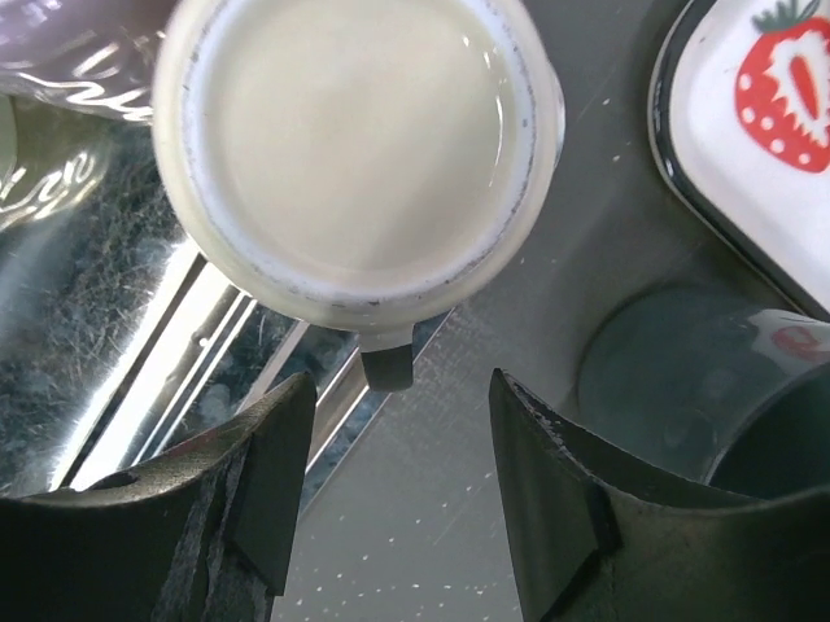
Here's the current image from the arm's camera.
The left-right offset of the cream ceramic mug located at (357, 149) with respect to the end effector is 8 mm left.
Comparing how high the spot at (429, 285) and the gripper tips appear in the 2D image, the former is higher.
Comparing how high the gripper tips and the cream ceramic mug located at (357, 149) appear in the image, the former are lower.
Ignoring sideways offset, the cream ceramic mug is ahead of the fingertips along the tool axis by 9 mm.
